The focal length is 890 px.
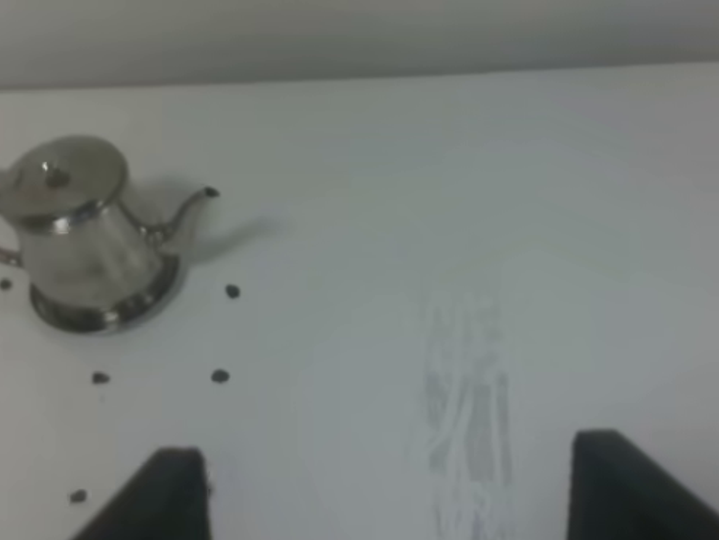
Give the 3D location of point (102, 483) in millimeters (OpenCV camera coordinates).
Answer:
(-135, 112, 472)

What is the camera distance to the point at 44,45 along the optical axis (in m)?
0.71

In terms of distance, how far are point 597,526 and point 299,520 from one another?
357mm

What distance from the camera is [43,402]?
19.89 inches

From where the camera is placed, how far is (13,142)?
0.65 meters

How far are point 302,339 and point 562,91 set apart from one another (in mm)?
272

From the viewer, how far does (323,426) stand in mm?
481

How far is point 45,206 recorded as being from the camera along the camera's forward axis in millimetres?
472

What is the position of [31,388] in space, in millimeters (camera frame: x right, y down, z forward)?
(-187, 68, 510)

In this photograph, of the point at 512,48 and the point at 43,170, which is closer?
the point at 43,170

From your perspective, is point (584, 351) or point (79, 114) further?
point (79, 114)

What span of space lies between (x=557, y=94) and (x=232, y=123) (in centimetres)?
23.5

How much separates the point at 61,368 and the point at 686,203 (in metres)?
0.39

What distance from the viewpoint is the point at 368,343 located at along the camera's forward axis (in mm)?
512

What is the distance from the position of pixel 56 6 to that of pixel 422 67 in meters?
0.29

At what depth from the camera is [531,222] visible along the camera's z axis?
56.1 cm

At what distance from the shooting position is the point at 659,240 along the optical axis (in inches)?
21.41

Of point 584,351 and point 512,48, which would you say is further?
point 512,48

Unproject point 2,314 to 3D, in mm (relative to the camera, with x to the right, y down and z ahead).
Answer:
(-218, 27, 545)

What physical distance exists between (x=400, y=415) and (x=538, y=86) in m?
0.28

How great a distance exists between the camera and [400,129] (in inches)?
24.64
